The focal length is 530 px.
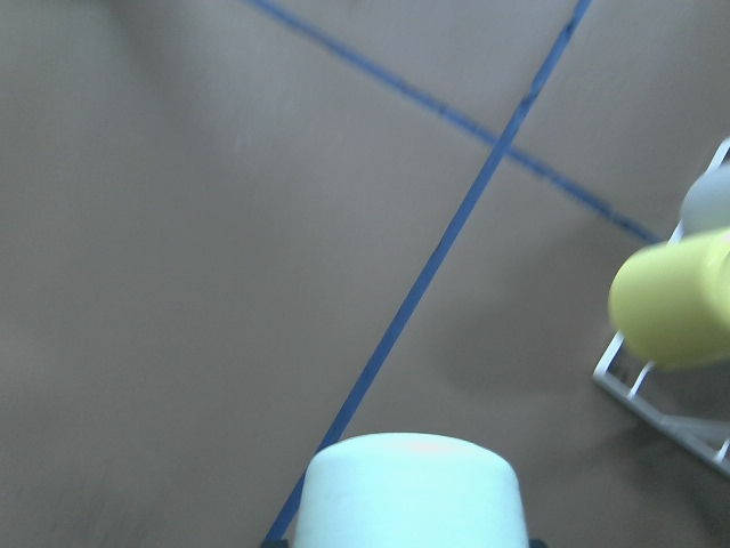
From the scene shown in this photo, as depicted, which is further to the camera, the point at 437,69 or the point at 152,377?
the point at 437,69

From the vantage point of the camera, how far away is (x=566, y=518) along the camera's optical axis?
37.5 cm

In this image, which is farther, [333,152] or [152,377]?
[333,152]

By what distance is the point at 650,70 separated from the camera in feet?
1.481

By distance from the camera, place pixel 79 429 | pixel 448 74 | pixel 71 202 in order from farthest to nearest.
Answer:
1. pixel 448 74
2. pixel 71 202
3. pixel 79 429

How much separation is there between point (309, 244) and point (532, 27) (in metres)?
0.267

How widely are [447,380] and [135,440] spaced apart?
0.731ft

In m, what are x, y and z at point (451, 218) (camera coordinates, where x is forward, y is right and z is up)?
(0.413, 0.067, 0.045)

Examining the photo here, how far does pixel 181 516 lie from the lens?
1.173ft

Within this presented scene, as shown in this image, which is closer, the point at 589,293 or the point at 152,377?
the point at 152,377

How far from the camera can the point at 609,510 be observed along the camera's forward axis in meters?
0.378

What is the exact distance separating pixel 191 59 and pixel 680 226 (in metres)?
0.412

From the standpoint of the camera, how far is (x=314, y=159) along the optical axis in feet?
1.359

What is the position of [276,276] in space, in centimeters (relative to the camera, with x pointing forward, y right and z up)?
(39.4, -6.6, 0.0)

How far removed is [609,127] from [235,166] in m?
0.306

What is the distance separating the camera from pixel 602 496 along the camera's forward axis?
1.247 ft

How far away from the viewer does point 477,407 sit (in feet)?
1.268

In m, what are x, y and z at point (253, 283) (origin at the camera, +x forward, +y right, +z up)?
(0.392, -0.083, -0.005)

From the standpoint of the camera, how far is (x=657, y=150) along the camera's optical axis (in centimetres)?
43.8

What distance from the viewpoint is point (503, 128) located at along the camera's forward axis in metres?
0.431

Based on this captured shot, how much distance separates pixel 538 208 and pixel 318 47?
22.0 cm

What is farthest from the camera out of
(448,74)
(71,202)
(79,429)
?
(448,74)

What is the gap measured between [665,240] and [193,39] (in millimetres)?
411
